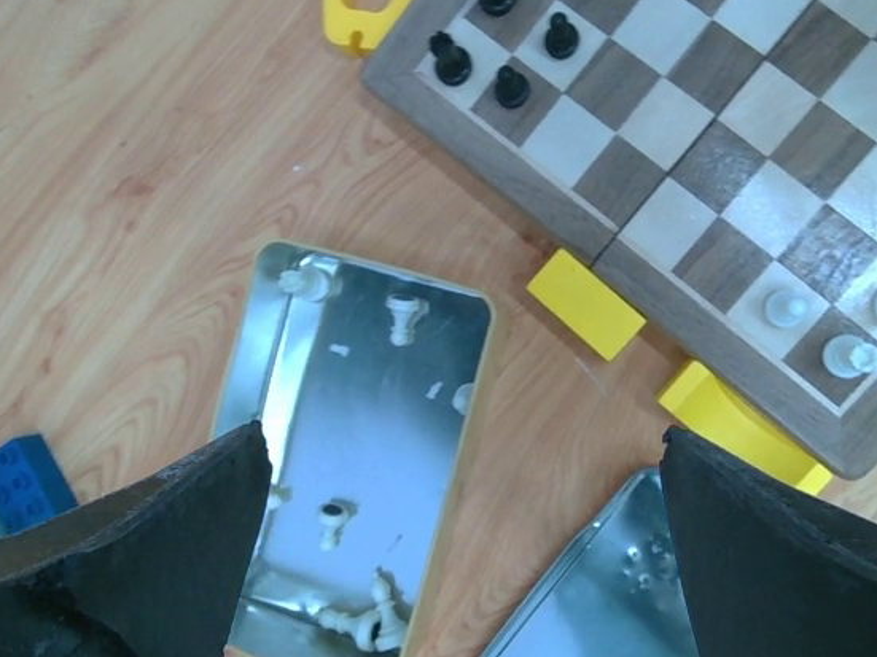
| width of the yellow block near (600, 318) (inches) | 0.9 |
| longest side of the yellow block near (600, 318) (inches) | 2.0 |
| the board near (742, 151) to the yellow block near (600, 318) straight line (inches) | 3.6 |
| depth reading for the yellow block near (600, 318) (inches) | 12.0 |
